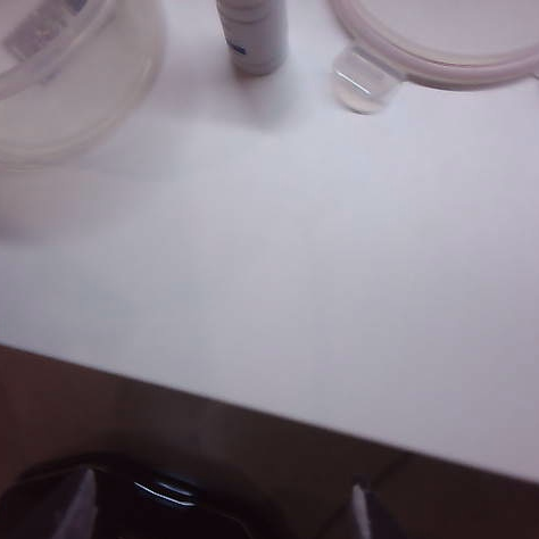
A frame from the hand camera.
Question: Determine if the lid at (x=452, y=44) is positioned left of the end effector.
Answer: no

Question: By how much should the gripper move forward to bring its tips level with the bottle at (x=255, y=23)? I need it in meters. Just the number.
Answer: 0.20

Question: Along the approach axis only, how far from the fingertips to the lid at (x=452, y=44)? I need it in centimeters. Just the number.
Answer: 23

